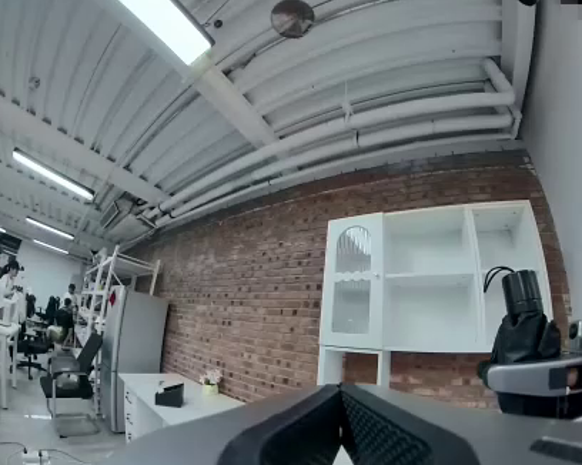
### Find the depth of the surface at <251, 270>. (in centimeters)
178.2

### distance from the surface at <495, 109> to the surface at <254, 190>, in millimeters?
1947

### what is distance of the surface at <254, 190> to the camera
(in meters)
2.000

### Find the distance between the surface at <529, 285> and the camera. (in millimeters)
138

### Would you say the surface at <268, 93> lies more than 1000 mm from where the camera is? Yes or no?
yes

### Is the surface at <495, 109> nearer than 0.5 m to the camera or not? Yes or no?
no

